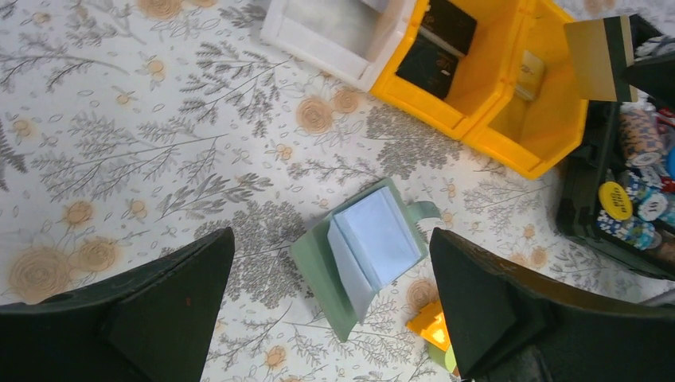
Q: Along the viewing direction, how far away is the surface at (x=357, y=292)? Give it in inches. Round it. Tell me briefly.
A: About 13 in from the camera.
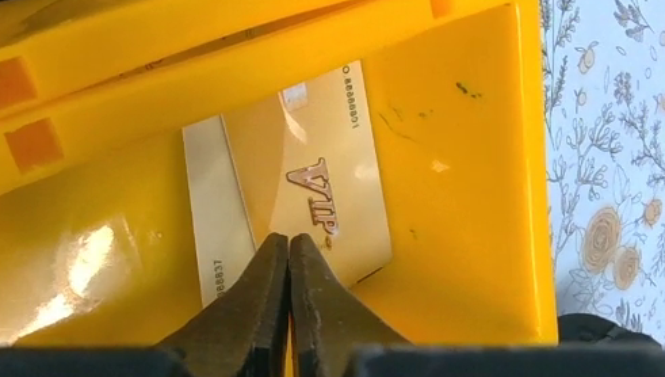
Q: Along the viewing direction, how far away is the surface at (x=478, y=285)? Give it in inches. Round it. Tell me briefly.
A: About 8 in from the camera.
